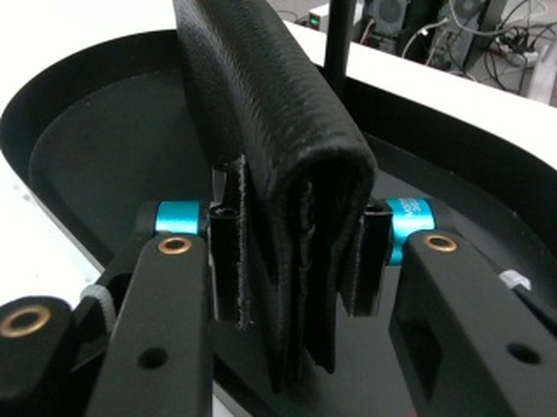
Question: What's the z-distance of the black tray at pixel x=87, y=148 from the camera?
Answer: Approximately 8.4 in.

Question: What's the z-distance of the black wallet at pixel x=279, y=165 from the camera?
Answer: Approximately 2.9 in.

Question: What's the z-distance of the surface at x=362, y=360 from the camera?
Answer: Approximately 5.3 in.

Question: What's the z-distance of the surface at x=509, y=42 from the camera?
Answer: Approximately 62.4 in.

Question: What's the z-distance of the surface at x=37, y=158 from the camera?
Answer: Approximately 8.0 in.

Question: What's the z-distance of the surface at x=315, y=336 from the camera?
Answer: Approximately 3.7 in.

